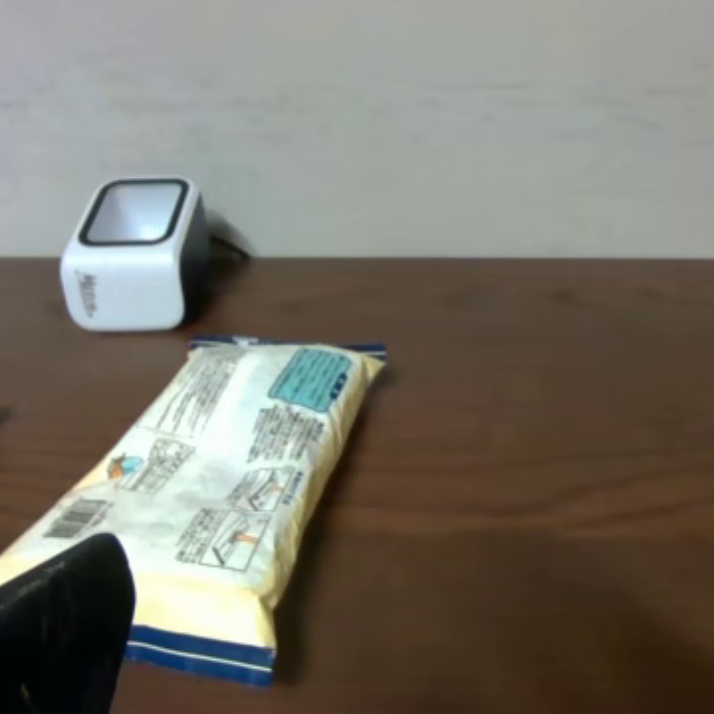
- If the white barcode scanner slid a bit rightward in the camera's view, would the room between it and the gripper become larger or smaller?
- Smaller.
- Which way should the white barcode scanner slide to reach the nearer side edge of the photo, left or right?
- Left.
